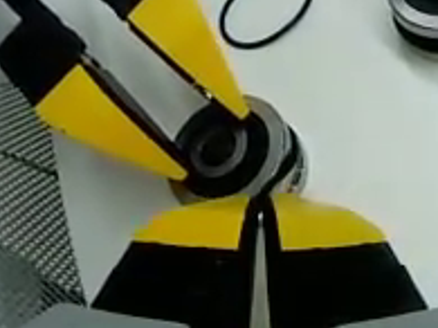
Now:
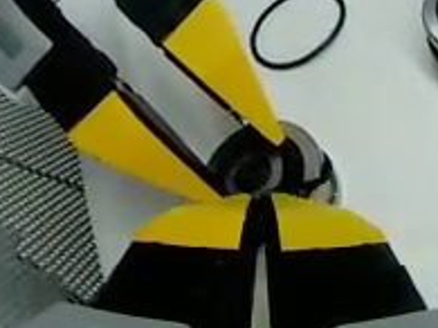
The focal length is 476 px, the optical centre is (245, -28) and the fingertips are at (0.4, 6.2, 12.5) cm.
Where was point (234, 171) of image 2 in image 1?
[200, 146]
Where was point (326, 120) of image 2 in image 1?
[292, 96]
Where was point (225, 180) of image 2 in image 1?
[191, 156]
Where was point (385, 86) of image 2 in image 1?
[351, 63]
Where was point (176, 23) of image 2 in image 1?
out of view
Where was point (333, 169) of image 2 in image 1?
[299, 144]
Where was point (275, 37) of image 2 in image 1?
[243, 17]
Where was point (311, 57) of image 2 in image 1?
[278, 36]
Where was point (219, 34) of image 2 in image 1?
[183, 8]
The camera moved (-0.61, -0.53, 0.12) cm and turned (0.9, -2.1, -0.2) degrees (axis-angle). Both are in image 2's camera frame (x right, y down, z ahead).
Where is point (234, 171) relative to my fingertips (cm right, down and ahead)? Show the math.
In image 1: (200, 146)
Lens distortion: too large to triangulate
Estimated depth ≈ 13.6 cm
Right of the camera ≈ -0.3 cm
Down from the camera ≈ 6.1 cm
From the fingertips = (right, down, depth) - fingertips = (-0.3, 6.1, 13.6) - (0.4, 6.2, 12.5) = (-0.7, -0.1, 1.1) cm
Is that point where the fingertips would close? maybe
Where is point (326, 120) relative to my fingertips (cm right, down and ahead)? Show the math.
In image 1: (292, 96)
Lens distortion: too large to triangulate
Estimated depth ≈ 15.8 cm
Right of the camera ≈ 2.8 cm
Down from the camera ≈ 5.1 cm
From the fingertips = (right, down, depth) - fingertips = (2.8, 5.1, 15.8) - (0.4, 6.2, 12.5) = (2.4, -1.1, 3.3) cm
Is that point where the fingertips would close? no
